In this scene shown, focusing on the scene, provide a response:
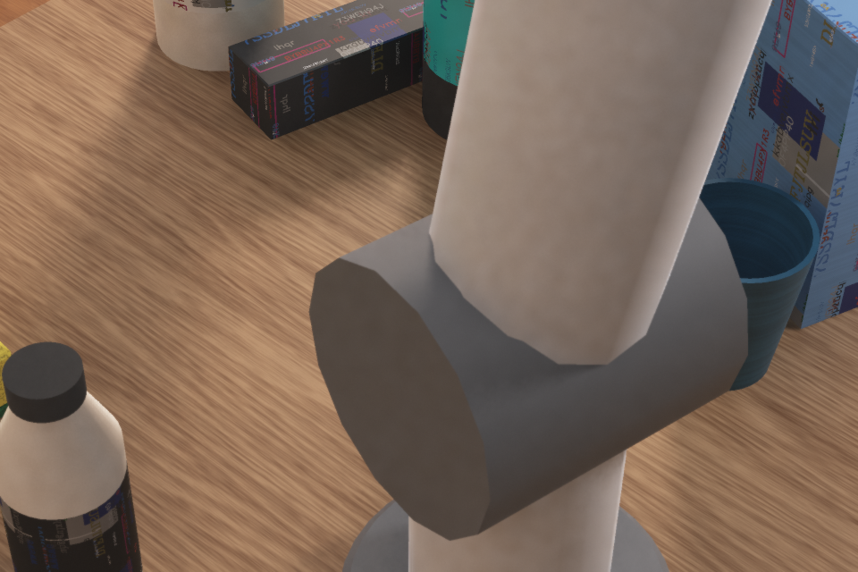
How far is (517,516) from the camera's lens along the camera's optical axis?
64.5 centimetres

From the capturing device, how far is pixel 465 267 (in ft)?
1.867

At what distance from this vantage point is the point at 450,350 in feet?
1.864

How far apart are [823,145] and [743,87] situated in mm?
63

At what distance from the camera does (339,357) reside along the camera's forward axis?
25.09 inches

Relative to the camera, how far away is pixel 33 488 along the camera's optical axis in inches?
27.12

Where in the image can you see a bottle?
[63,469]

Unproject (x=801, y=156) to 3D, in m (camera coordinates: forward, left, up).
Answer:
(0.852, -0.175, 0.061)

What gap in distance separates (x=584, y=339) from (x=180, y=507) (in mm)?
296

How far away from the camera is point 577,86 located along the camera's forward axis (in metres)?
0.488

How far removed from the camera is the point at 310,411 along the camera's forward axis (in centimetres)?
85.5

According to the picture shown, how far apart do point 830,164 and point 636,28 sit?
1.268 feet

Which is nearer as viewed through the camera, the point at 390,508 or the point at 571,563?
the point at 571,563

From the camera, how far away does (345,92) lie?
1.014 metres

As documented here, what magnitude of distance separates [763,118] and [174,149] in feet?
1.067

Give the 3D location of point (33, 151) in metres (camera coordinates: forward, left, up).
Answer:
(0.993, 0.216, 0.074)

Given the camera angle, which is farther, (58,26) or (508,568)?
(58,26)

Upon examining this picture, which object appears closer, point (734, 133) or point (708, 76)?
point (708, 76)
